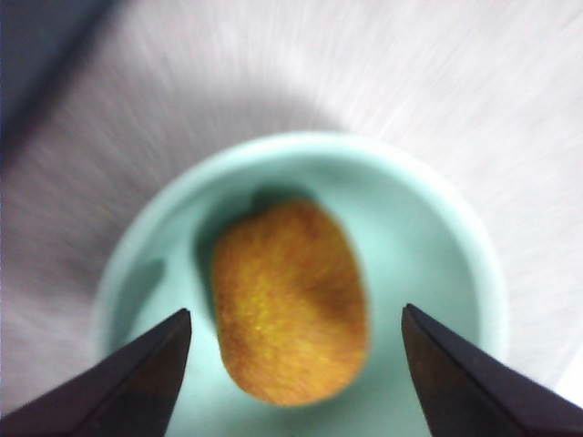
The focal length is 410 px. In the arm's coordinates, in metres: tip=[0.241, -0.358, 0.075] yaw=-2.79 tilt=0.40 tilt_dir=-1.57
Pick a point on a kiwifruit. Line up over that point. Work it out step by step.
Kiwifruit: at (290, 303)
Where the gripper would land: (298, 314)
Error right in the image ≈ -0.002 m
Error up in the image ≈ 0.003 m
Image right, in the arm's axes = (cos(yaw), sin(yaw)) = (cos(-2.79), sin(-2.79)) = (-0.939, -0.344)
Image up, in the arm's axes = (-sin(yaw), cos(yaw)) = (0.344, -0.939)
Move = error right × image right + error up × image up = -0.002 × (-0.939, -0.344) + 0.003 × (0.344, -0.939) = (0.003, -0.002) m
Goal = tip + move = (0.241, -0.358) + (0.003, -0.002) = (0.244, -0.360) m
Length of the move = √(0.003² + (-0.002)²) = 0.004 m
Lined up before the move (within 0.02 m)? 0.004 < 0.02, so yes
